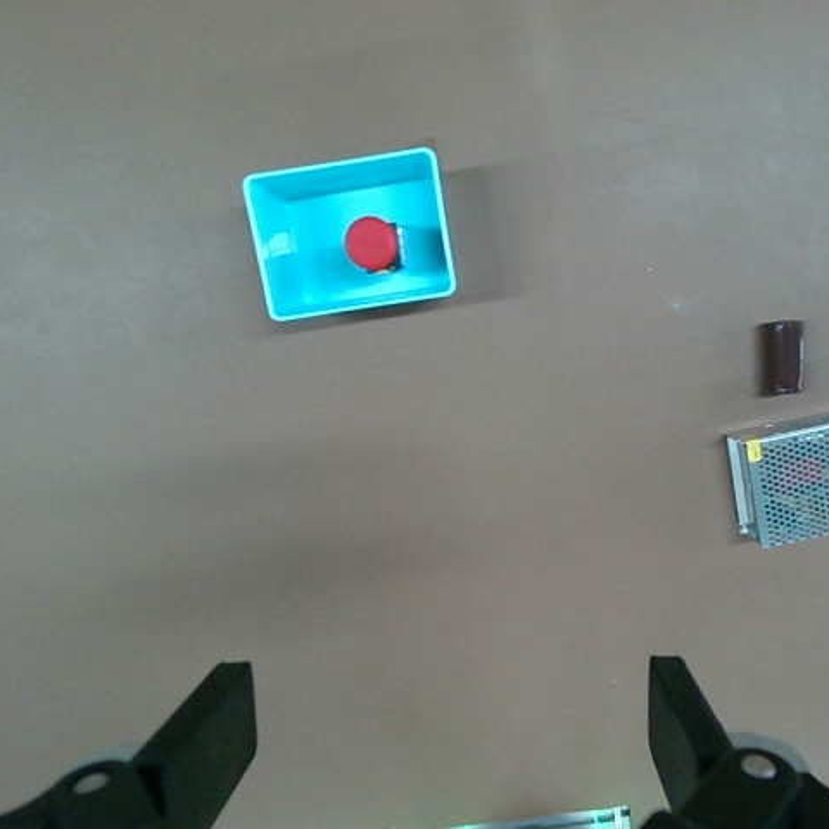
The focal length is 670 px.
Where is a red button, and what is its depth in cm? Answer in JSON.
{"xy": [372, 237], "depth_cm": 49.6}
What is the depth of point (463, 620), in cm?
64.3
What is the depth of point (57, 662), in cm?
65.0
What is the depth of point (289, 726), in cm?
66.6
